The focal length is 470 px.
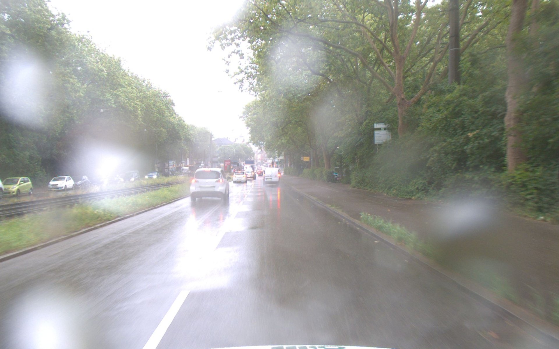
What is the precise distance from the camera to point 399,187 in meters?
24.4

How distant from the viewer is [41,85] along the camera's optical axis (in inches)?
1788

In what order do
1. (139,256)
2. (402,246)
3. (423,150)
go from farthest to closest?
(423,150)
(402,246)
(139,256)

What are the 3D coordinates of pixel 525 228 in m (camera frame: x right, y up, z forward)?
(5.29, -1.20, 10.32)

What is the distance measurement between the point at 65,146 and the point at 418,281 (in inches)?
2361

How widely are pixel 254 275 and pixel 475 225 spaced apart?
674 cm

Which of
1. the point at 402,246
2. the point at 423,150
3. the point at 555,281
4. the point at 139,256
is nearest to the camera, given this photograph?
the point at 555,281

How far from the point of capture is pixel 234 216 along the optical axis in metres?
15.6

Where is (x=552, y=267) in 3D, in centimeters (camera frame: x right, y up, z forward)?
(379, -128, 664)

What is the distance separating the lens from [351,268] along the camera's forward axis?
7434mm

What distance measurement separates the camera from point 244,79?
51.5m

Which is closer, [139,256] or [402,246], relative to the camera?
[139,256]

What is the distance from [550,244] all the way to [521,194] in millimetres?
4766

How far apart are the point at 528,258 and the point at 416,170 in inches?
597

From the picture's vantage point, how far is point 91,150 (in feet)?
253

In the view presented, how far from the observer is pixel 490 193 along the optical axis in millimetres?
14349

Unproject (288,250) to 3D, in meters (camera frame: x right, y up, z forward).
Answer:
(0.09, -1.45, 9.11)

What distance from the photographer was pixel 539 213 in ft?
39.2

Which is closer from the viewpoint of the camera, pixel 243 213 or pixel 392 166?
pixel 243 213

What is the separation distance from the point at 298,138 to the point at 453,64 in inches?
2350

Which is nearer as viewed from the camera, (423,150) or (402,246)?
(402,246)

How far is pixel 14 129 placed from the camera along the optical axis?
5117cm

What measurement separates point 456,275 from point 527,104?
7446mm
